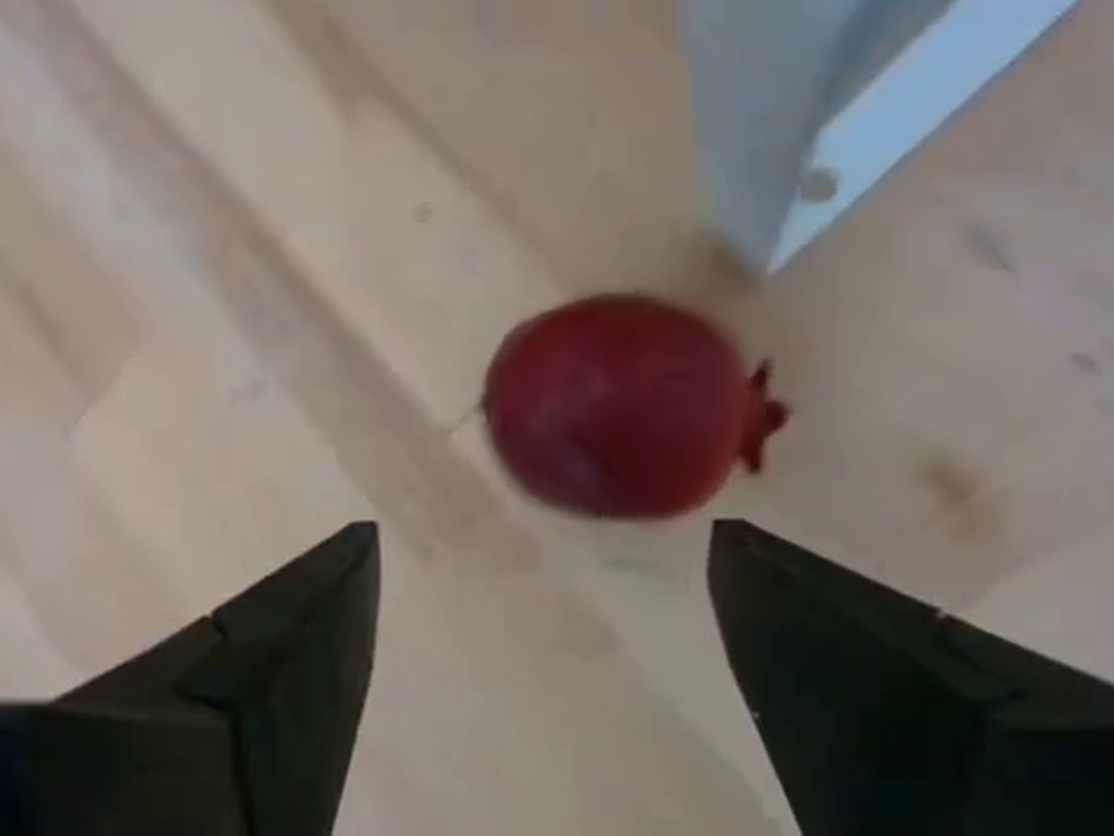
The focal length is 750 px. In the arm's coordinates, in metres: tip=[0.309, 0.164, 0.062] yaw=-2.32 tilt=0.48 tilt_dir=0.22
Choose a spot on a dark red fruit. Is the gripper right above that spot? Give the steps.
Dark red fruit: pixel (630, 414)
Spot straight below the gripper: (587, 522)
Error right in the image ≈ 0.008 m
Error up in the image ≈ 0.018 m
Image right, in the arm's axes = (cos(yaw), sin(yaw)) = (cos(-2.32), sin(-2.32)) = (-0.681, -0.732)
Image up, in the arm's axes = (-sin(yaw), cos(yaw)) = (0.732, -0.681)
Move = error right · image right + error up · image up = 0.008 · (-0.681, -0.732) + 0.018 · (0.732, -0.681) = (0.008, -0.018) m
Target = tip + move = (0.309, 0.164) + (0.008, -0.018) = (0.317, 0.146) m
Distance to move = √(0.008² + (-0.018)²) = 0.01970 m
Lined up (within 0.02 m)? 0.01970 < 0.02, so yes
